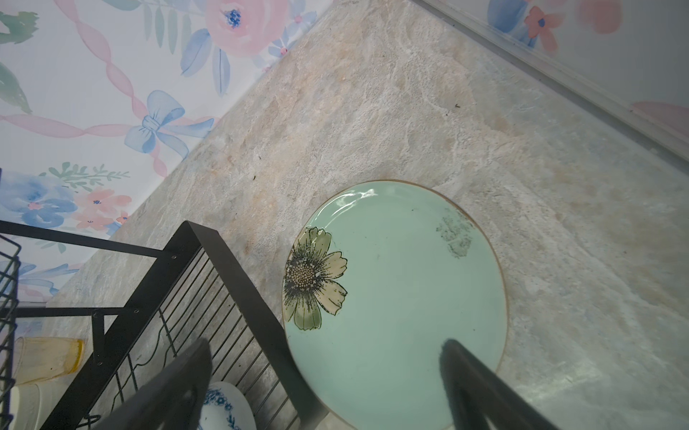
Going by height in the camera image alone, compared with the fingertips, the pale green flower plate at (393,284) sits higher.
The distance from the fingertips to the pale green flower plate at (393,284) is 6 inches.
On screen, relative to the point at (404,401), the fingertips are higher.
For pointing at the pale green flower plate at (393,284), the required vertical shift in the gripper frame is down.
